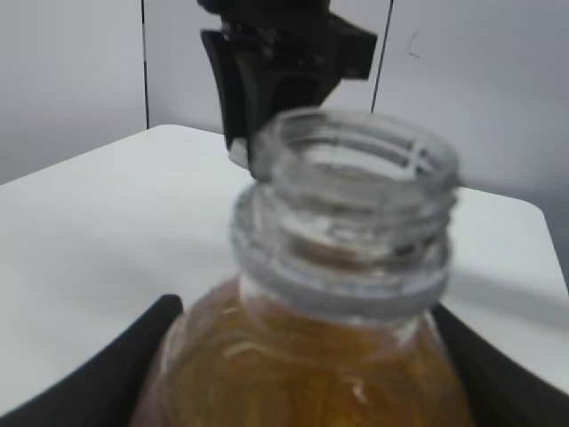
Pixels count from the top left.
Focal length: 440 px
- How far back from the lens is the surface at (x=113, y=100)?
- 659 mm
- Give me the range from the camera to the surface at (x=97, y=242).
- 369 mm
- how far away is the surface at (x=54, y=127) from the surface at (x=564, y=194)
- 657 mm
